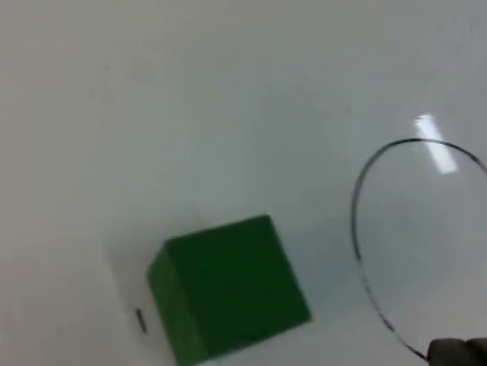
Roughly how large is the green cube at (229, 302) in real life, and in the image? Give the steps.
Real size ≈ 4.9 cm
Endpoints: (203, 230), (246, 346)
Apparent size = √((246 − 203)² + (346 − 230)²) = 124 px
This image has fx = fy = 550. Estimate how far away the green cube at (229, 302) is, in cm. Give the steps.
Depth = focal length × real size / apparent size = 550 × 4.9 / 124 = 21.7 cm
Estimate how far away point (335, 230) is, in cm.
31.4
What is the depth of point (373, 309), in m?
0.302
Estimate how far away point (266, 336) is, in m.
0.218
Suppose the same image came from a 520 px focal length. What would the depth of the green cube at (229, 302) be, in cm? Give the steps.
Depth = focal length × real size / apparent size = 520 × 4.9 / 124 = 20.5 cm
